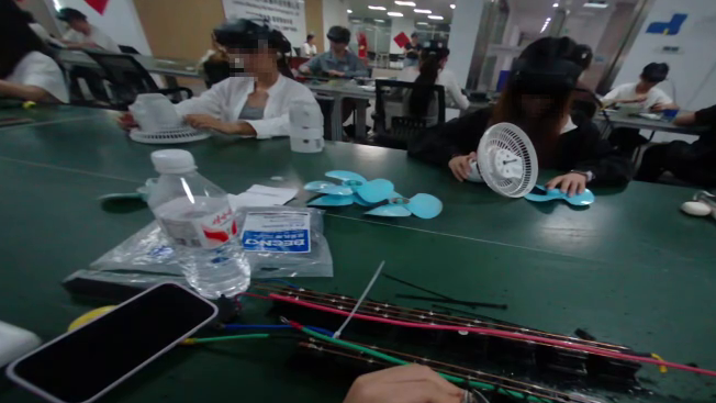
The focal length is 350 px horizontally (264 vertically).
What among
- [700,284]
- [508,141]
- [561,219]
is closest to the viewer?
[700,284]

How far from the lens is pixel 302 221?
0.62 metres

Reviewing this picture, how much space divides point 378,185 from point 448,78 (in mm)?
2115

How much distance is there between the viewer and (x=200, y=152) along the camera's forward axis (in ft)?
4.33

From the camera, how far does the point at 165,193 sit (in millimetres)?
382

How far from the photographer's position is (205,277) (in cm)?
46.1

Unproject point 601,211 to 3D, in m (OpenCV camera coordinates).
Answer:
(0.569, 0.029, 0.763)

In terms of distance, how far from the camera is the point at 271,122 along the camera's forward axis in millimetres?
1394

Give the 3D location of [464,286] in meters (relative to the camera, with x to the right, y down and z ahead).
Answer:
(0.152, 0.160, 0.468)

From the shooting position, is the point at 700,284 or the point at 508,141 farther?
the point at 508,141

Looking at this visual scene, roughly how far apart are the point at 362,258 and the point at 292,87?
1269 mm

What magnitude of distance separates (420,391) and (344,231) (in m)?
0.46

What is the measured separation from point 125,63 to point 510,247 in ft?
12.42

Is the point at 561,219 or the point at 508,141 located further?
the point at 508,141

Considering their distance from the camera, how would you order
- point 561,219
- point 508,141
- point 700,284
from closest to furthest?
point 700,284
point 561,219
point 508,141

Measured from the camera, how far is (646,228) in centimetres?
67.6

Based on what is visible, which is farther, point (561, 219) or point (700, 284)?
point (561, 219)

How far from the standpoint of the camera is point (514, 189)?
86.1cm

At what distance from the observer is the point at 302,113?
110.9cm

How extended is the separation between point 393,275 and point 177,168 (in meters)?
0.31

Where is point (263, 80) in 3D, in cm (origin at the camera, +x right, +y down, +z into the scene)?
(-36.4, -63.0, 165.9)

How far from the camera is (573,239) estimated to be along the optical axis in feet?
2.04

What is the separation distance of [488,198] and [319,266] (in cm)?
51.3
